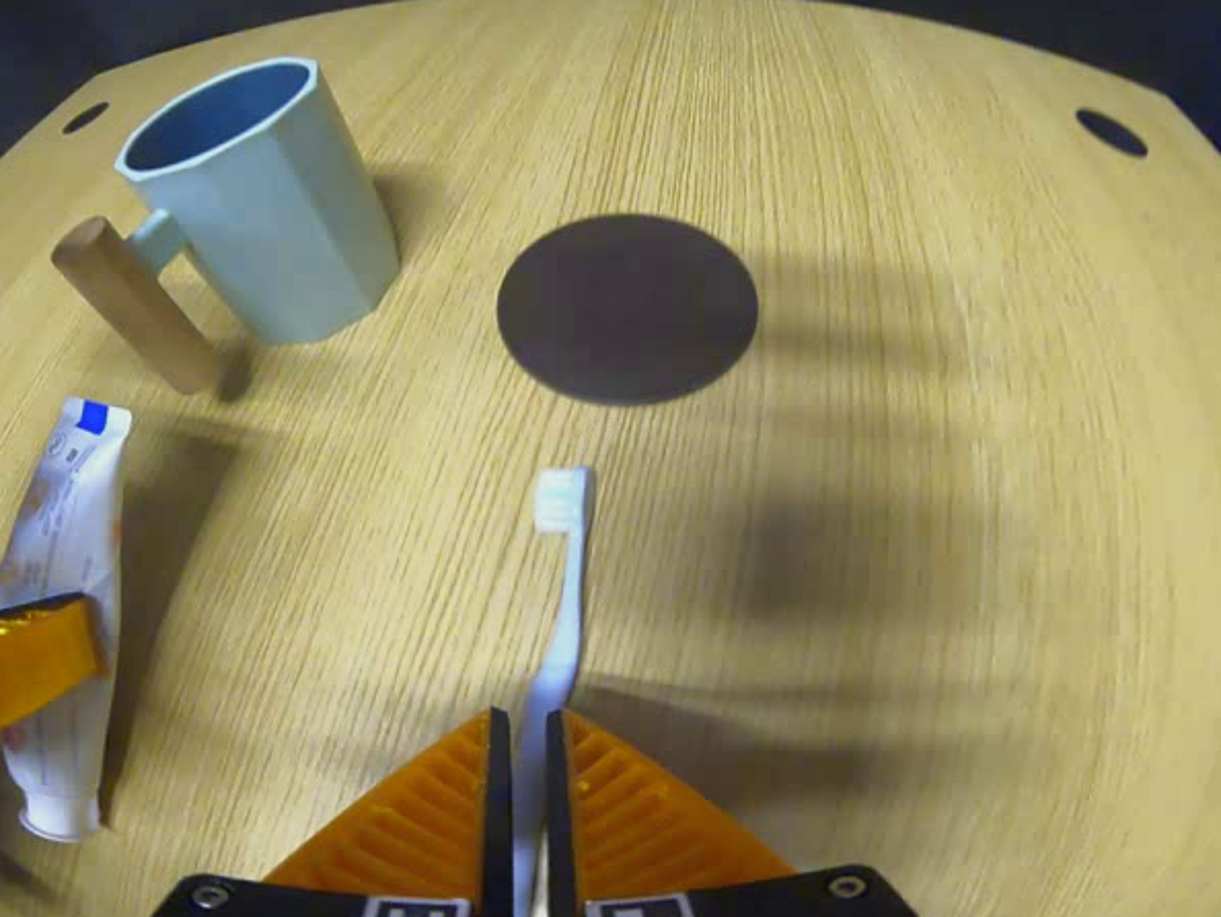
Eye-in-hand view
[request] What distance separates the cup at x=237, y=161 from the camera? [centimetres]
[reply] 16.0 cm
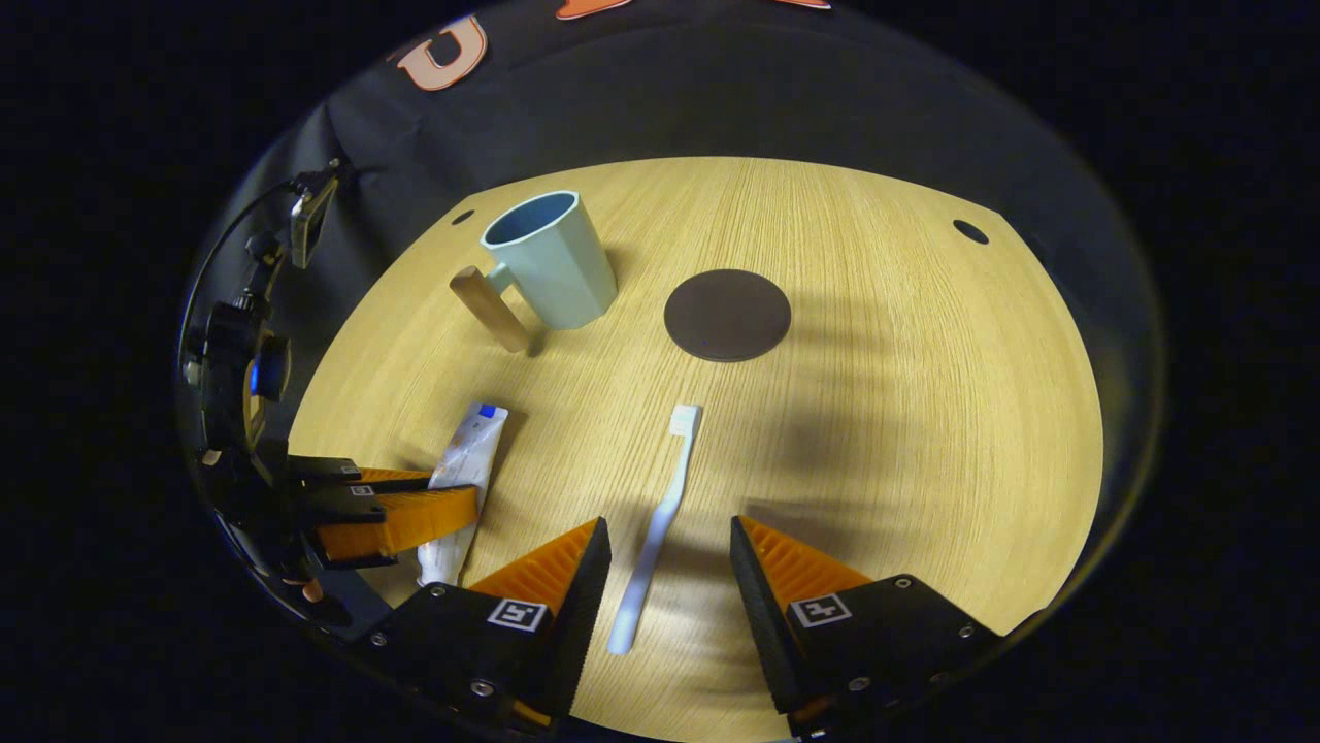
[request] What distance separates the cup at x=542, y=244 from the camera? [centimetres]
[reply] 17.2 cm
